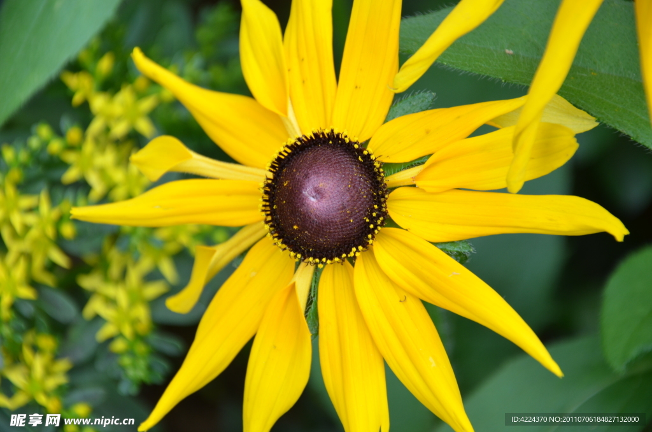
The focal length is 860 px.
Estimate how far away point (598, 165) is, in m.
0.17
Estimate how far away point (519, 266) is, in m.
0.16
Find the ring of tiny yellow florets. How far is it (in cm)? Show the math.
Pixel: (372, 213)
Edges: (325, 130), (326, 262)
Span in pixels = √((326 - 325)² + (262 - 130)²) = 132 px
True span ≈ 1.8 cm
Distance = focal length × true span / span in pixels = 860 × 1.8 / 132 = 11.7 cm
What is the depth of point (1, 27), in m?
0.14
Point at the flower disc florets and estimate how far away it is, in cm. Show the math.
Pixel: (324, 197)
Edges: (318, 263), (330, 130)
Span in pixels = √((330 - 318)² + (263 - 130)²) = 134 px
True span ≈ 1.8 cm
Distance = focal length × true span / span in pixels = 860 × 1.8 / 134 = 11.6 cm
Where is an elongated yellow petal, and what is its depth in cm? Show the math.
Pixel: (496, 215)
Edges: (389, 211), (622, 222)
Span in pixels = √((622 - 389)² + (222 - 211)²) = 233 px
True span ≈ 3.0 cm
Distance = focal length × true span / span in pixels = 860 × 3.0 / 233 = 11.1 cm
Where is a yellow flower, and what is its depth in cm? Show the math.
Pixel: (122, 300)
Edges: (87, 319), (162, 280)
Span in pixels = √((162 - 87)² + (319 - 280)²) = 85 px
True span ≈ 1.4 cm
Distance = focal length × true span / span in pixels = 860 × 1.4 / 85 = 14.2 cm
